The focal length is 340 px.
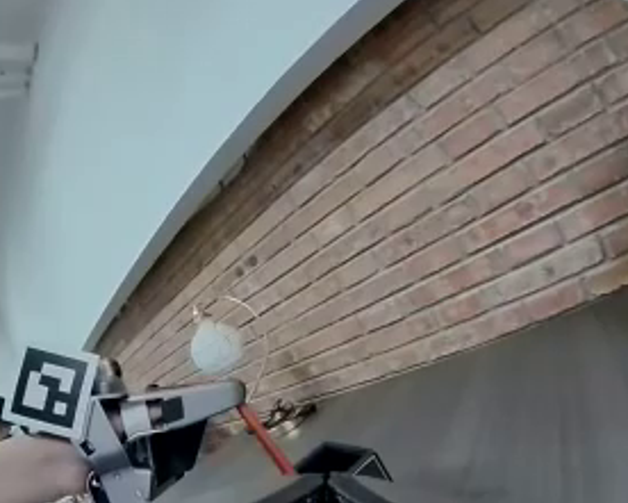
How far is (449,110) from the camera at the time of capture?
24.33 inches

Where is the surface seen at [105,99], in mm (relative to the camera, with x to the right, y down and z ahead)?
(-699, -534, 1058)

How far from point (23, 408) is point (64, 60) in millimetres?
1603

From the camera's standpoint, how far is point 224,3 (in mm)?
729

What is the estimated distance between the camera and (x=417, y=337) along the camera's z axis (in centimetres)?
70.0

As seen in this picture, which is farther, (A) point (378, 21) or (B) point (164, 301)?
(B) point (164, 301)

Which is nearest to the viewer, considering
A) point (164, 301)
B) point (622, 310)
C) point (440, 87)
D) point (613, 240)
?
point (622, 310)

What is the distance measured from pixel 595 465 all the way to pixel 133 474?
0.419 m

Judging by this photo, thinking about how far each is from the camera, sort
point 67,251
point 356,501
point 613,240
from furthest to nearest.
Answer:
point 67,251
point 613,240
point 356,501

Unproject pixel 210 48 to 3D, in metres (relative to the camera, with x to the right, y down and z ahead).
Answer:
(-0.244, -0.485, 0.767)

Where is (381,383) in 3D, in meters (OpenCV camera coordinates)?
(0.156, 0.305, 0.748)

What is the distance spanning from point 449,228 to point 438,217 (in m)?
0.032

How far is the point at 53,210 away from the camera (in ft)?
4.870

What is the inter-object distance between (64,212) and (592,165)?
1.837m

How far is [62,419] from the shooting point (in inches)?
8.01

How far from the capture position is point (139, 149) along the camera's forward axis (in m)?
0.982

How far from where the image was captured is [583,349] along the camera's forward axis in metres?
0.403

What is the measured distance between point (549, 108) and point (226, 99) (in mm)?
651

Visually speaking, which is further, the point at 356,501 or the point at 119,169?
the point at 119,169

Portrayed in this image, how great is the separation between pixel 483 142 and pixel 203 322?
74.3 cm

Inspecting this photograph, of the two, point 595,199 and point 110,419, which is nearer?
point 110,419

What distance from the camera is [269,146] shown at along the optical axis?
2.825 feet

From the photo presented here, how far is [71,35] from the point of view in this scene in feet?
3.807
